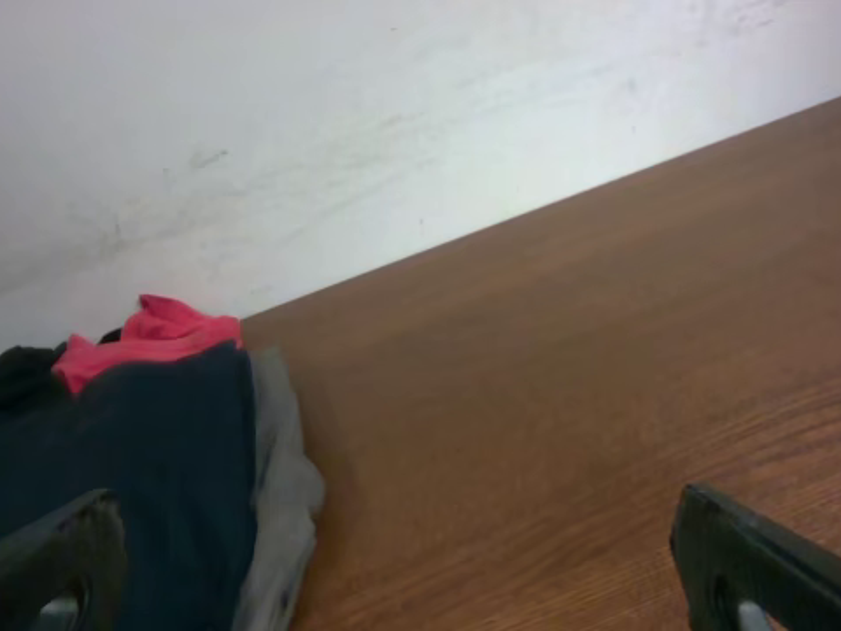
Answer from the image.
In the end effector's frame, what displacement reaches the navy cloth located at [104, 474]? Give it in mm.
left 186 mm; down 171 mm; forward 203 mm
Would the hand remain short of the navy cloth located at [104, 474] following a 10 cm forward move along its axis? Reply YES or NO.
YES
